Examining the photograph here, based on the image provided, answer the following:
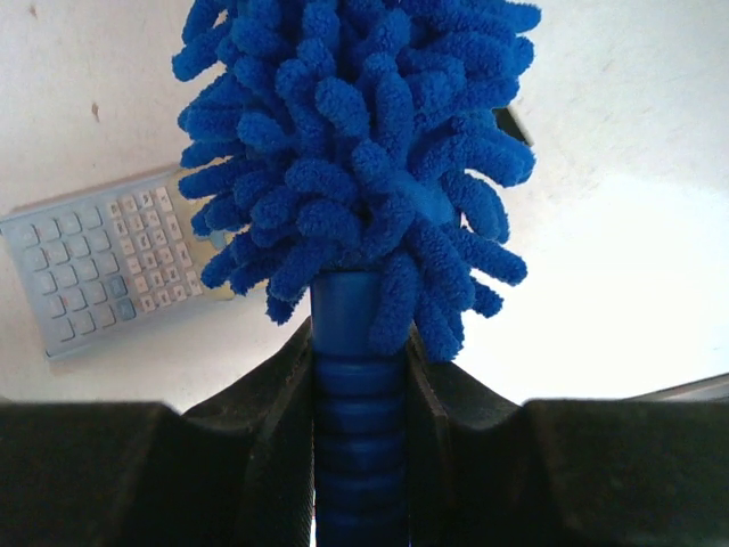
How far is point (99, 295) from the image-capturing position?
9.27 inches

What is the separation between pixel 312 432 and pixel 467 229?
0.06 meters

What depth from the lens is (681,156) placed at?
335 millimetres

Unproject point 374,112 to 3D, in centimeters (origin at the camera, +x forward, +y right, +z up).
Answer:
(9.7, 0.2, 3.5)

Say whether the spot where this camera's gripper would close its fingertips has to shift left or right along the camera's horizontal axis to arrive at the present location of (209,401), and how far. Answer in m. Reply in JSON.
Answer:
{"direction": "left", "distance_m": 0.026}

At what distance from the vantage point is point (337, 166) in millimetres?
97

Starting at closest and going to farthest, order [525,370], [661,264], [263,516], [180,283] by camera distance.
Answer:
[263,516], [180,283], [525,370], [661,264]

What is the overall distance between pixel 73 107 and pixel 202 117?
0.20m

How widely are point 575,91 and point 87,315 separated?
0.34 m

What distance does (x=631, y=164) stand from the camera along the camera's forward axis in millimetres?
326

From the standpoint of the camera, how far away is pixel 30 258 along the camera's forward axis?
0.23 meters

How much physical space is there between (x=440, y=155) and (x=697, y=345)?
34.1 centimetres

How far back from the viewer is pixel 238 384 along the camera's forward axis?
3.57 inches

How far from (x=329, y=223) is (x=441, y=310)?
1.34 inches

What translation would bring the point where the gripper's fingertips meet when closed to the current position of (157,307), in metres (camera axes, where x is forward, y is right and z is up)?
(0.093, -0.111, -0.001)

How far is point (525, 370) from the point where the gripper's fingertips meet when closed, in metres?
0.20

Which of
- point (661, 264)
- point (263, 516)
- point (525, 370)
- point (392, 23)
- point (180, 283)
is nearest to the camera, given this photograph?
point (263, 516)

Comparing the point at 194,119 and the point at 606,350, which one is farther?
the point at 606,350

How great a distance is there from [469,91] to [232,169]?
59 mm

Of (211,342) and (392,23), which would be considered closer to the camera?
(392,23)

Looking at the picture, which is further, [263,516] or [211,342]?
[211,342]

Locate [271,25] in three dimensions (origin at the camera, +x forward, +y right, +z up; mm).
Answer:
(101, -21, 56)

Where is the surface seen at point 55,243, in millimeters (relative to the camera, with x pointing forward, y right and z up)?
(232, -162, 16)

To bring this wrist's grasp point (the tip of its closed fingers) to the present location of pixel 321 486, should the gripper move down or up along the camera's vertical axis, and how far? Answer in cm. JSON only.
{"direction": "down", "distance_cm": 3.3}

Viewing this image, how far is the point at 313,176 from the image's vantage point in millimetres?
94

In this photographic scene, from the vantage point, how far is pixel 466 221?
113mm

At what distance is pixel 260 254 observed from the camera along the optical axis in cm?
10.9
